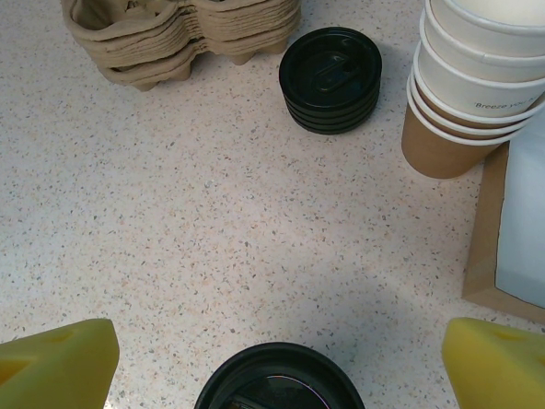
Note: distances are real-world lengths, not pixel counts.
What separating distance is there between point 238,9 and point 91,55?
0.14 meters

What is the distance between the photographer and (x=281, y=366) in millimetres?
173

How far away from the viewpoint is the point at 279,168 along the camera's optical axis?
13.70 inches

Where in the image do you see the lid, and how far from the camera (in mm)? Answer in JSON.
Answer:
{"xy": [277, 388], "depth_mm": 170}

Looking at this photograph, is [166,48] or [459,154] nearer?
[459,154]

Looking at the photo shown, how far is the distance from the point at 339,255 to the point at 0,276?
1.049 ft

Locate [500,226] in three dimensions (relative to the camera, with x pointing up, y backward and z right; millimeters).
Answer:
(-15, -245, 157)

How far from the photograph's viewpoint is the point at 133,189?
0.36m

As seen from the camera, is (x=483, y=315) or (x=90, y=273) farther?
(x=90, y=273)

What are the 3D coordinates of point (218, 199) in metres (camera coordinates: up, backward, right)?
(0.005, -0.344, -0.051)

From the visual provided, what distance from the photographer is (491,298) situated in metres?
0.25

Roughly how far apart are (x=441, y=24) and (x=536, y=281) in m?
0.20

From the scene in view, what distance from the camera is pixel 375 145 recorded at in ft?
1.13

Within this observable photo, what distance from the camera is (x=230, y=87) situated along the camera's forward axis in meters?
0.39

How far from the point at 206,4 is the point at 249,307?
0.863 ft

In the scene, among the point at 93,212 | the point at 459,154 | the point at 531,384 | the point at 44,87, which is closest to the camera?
the point at 531,384

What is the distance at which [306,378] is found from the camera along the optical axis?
0.17m

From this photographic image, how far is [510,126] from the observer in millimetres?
221
